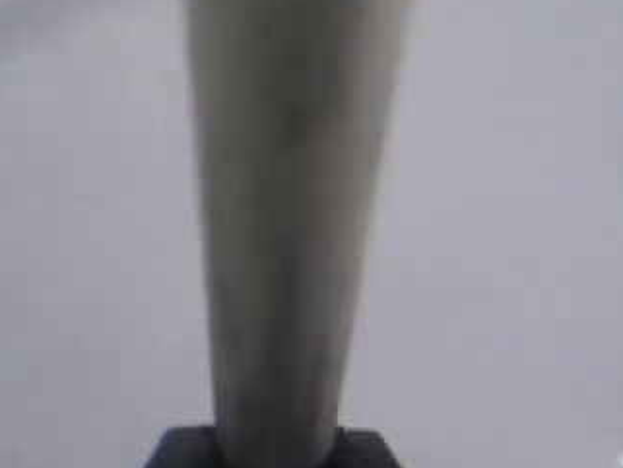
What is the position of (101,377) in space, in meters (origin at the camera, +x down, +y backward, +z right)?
(0.028, -0.183, -0.041)

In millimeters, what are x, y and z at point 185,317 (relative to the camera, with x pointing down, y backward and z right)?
(16, -183, -24)

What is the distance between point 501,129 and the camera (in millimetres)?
186

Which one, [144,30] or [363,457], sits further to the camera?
[144,30]

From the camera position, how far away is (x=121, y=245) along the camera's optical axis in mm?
173

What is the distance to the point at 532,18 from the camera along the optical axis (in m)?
0.178

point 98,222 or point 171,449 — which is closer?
point 171,449

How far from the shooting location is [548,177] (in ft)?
0.634

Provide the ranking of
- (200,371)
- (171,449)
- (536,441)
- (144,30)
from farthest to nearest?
1. (536,441)
2. (200,371)
3. (144,30)
4. (171,449)

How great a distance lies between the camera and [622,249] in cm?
20.6

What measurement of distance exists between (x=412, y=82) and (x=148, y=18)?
0.050m

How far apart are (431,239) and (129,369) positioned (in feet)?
0.214

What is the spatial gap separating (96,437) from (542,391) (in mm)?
98

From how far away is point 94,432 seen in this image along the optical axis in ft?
0.616

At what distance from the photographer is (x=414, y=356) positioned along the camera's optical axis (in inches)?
7.95

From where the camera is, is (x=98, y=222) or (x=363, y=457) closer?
(x=363, y=457)

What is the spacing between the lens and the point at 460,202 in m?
0.190

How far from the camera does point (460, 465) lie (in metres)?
0.218

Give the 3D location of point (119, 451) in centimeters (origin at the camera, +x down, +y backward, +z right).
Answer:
(4.4, -19.1, -3.9)

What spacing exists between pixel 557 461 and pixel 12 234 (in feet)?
0.444

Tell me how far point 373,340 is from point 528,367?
1.51 inches

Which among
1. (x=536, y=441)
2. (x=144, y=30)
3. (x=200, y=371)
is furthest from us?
(x=536, y=441)
